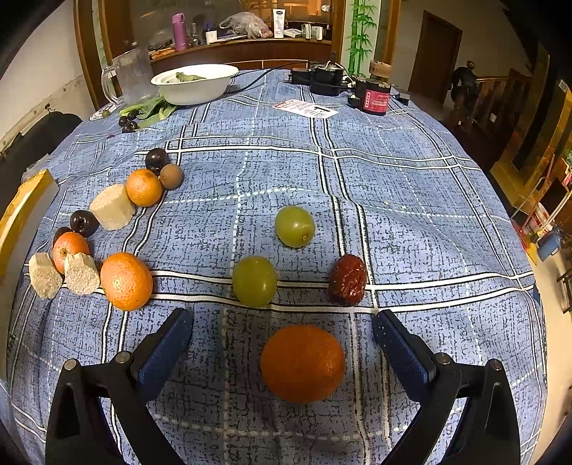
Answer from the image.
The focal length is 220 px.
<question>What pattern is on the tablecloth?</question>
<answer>pale lines forming a grid on blue</answer>
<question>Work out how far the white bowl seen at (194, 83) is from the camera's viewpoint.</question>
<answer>0.239 m.</answer>
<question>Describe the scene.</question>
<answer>A cloth-covered table holds small round items in orange, green, dark red and black, along with a few pale chunks. A bowl, a clear jug and some black items sit toward the back, with a wooden-framed opening and a doorway behind. Two black gripper fingers reach in from the bottom.</answer>
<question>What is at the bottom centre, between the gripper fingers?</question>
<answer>a round orange fruit-like object</answer>
